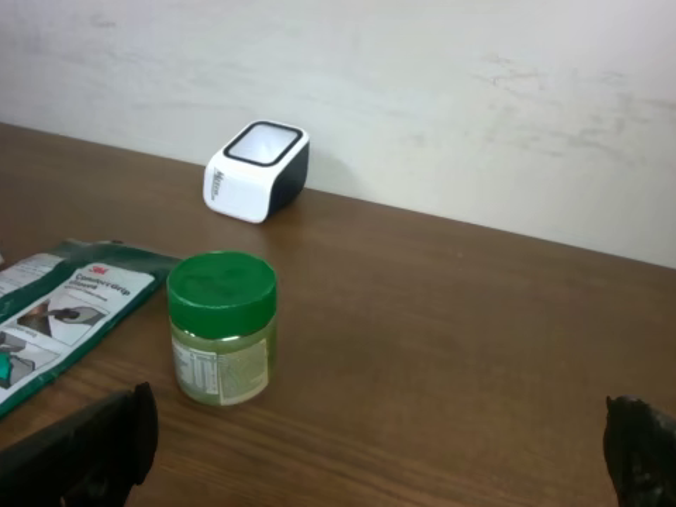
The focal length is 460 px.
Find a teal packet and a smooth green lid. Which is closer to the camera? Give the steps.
Teal packet: pixel (13, 328), depth ~ 31.4 cm
Smooth green lid: pixel (223, 282), depth ~ 28.0 cm
Comparison: 28.0 < 31.4
Closer to the camera: smooth green lid
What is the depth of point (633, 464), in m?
0.085
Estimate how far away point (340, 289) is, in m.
0.442
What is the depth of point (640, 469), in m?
0.083
